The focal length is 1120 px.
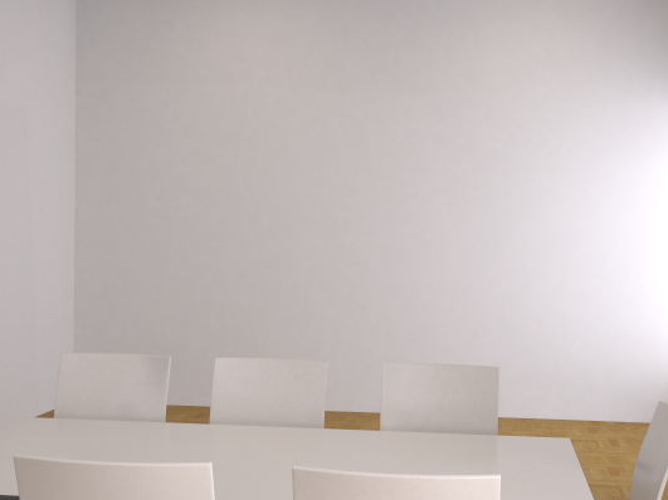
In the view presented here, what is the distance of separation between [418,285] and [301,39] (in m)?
2.19

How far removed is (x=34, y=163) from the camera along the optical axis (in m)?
8.47

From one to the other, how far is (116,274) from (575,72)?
13.3ft

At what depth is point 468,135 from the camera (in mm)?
8834

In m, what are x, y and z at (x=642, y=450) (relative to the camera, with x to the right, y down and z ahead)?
(1.01, 0.66, 3.61)

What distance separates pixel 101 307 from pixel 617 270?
4194 mm

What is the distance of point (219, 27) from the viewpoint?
9.10m

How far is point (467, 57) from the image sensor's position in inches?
347

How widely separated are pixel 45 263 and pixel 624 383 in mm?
4615

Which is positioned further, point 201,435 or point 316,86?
point 316,86

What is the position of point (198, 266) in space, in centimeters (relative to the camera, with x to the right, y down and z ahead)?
(-111, 14, 915)

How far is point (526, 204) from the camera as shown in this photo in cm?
878

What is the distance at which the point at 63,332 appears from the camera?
9.08m

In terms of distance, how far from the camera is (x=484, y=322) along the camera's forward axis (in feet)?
29.0

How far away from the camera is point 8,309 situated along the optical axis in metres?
8.04

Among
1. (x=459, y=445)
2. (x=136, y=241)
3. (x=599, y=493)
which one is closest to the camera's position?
(x=459, y=445)

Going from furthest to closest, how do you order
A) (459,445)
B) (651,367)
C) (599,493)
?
(651,367) > (599,493) > (459,445)

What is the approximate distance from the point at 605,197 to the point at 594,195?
0.29 feet

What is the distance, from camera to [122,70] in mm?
9212

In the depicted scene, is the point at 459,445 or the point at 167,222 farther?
the point at 167,222

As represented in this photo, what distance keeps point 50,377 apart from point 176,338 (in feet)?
3.41

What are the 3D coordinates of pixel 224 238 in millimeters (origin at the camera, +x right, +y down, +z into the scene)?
(-888, -95, 9120)

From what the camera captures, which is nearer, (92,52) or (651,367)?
(651,367)
